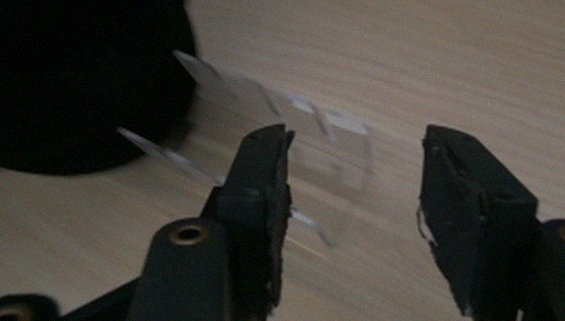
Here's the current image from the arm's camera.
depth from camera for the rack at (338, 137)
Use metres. 0.306 m
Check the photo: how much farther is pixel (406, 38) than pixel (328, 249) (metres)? 0.049 m
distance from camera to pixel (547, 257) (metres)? 0.065 m
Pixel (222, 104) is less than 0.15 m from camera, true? no
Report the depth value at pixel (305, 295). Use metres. 0.300 m
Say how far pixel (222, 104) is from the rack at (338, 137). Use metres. 0.106 m
